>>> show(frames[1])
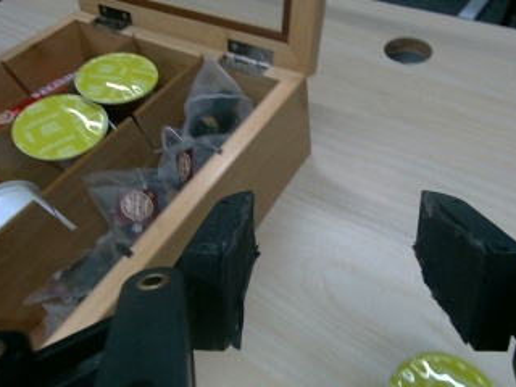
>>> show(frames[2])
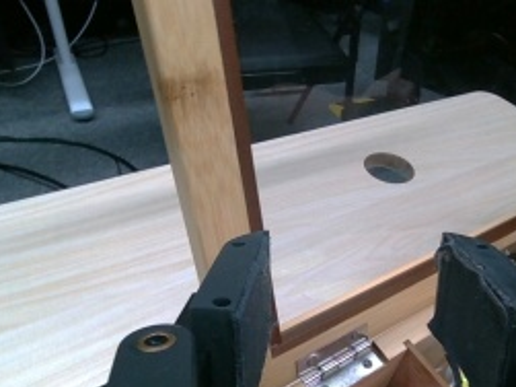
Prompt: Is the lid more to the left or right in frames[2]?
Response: Right

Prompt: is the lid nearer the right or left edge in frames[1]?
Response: Left

